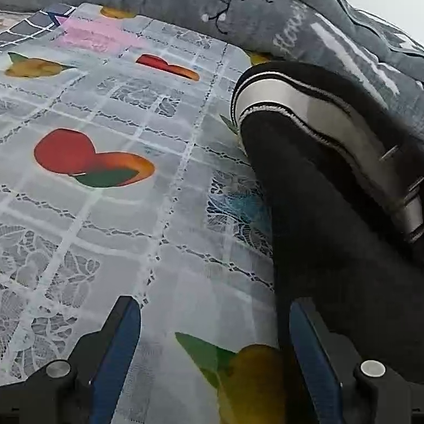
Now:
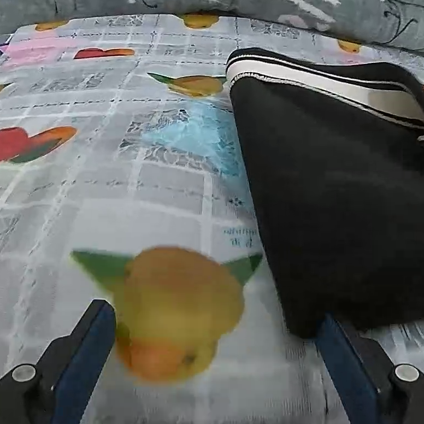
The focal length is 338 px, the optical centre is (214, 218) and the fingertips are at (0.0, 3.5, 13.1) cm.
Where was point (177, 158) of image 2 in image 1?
[260, 243]
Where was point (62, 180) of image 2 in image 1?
[150, 233]
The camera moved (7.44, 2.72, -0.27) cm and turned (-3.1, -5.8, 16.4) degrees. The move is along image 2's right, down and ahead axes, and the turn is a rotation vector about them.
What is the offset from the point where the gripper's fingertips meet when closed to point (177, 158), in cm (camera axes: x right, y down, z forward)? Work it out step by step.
In image 1: (260, 243)
Lens distortion: small
With the camera's turn undone = (260, 243) rotated by (3.1, 5.8, -16.4) degrees = (298, 206)
Disparity in x = 298 - 177 = 121 px
Pixels from centre = 298 - 214 = 84 px
Depth = (focal length · move right - pixels from centre · move ahead) / disparity = (338 · 7.44 - 84 · (-0.27)) / 121 = (2514.72 - (-22.68)) / 121 = 2537.4 / 121 = 21.0 cm
Right of the camera = (x - centre x) · depth / focal length = (177 - 214) · 21.0 / 338 = -2.3 cm
Down from the camera = (y - centre y) · depth / focal length = (158 - 218) · 21.0 / 338 = -3.7 cm
Offset = (right, down, depth) - fingertips = (-2.3, -3.7, 21.0) - (0.0, 3.5, 13.1) = (-2.3, -7.2, 7.9) cm
Between the fingers? no
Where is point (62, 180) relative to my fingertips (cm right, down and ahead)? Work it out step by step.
In image 1: (150, 233)
Lens distortion: too large to triangulate
Depth by eye ≈ 18.6 cm
Right of the camera ≈ -9.1 cm
Down from the camera ≈ -2.3 cm
Offset = (right, down, depth) - fingertips = (-9.1, -2.3, 18.6) - (0.0, 3.5, 13.1) = (-9.1, -5.8, 5.5) cm
Between the fingers? no
